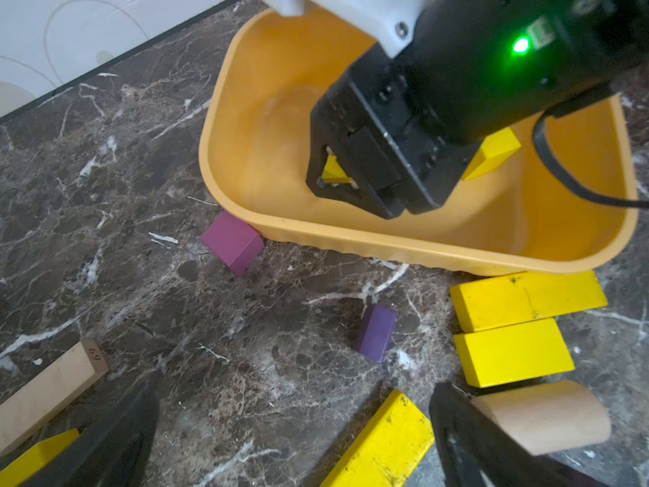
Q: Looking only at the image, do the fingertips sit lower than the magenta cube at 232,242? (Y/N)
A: Y
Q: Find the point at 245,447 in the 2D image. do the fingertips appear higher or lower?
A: higher
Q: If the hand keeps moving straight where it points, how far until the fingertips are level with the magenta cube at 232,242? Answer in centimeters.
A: 10 cm
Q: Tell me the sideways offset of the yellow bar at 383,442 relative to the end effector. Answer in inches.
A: 2 in right
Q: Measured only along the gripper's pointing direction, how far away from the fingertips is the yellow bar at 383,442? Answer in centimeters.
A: 3 cm
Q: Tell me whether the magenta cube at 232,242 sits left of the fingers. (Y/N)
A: Y
